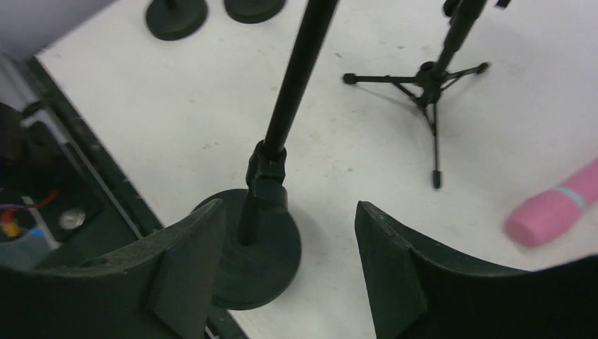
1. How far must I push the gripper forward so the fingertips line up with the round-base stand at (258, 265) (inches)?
1.0 inches.
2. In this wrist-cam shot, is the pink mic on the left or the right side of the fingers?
Right.
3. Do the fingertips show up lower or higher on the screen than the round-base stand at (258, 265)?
Higher.
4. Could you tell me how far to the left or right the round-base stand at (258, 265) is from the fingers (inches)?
1.2 inches left.
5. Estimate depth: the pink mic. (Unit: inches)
12.5 inches.
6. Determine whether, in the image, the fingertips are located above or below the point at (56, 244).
Above.
